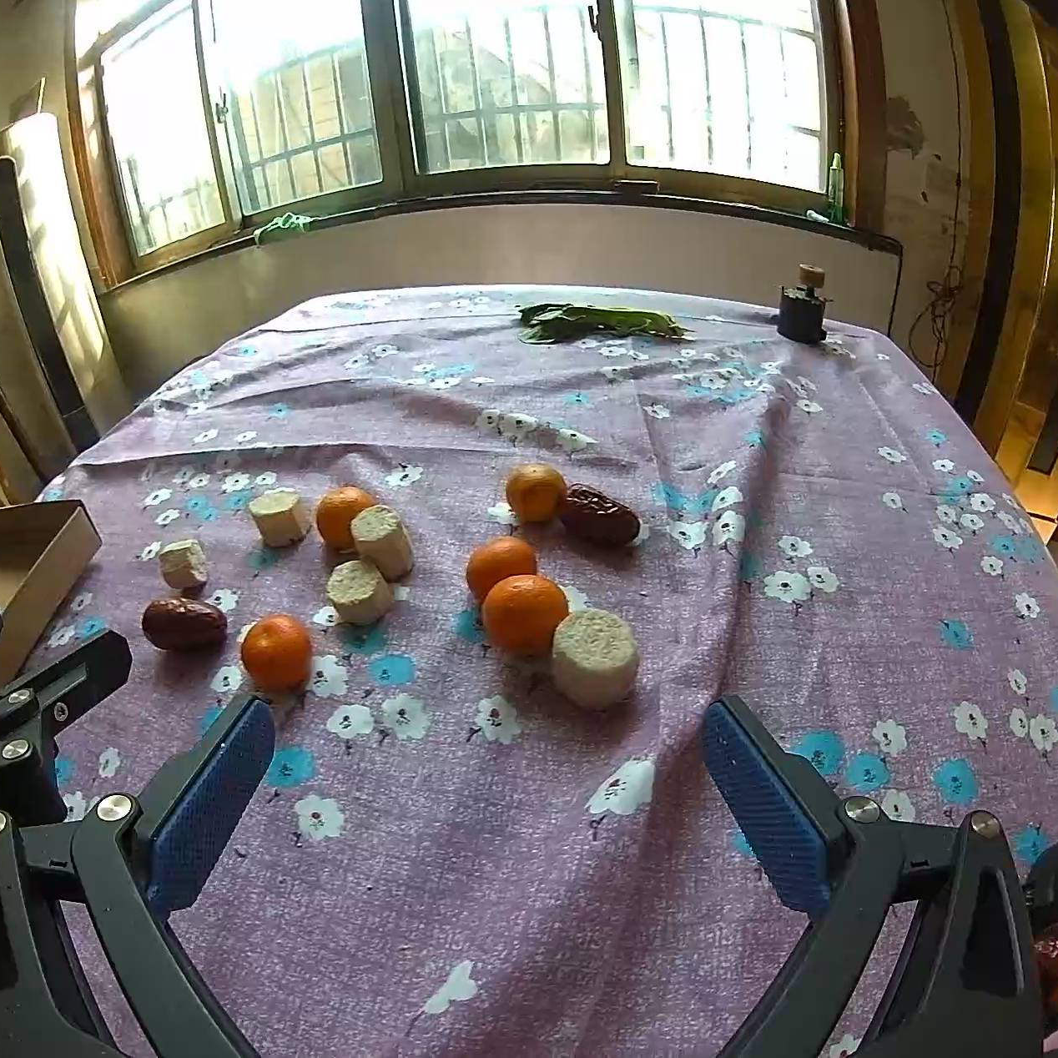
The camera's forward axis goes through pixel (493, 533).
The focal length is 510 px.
Q: Can you work out the 3D position of the tangerine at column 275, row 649 relative to the camera? Please use x right, y down, z forward and give the numbers in millimetres.
A: -92, 44, 206
Q: What are the camera-frame x, y, z coordinates of the pale cut cylinder chunk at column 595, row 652, in millimetres? The axes are x right, y down, z forward.
A: 40, 39, 187
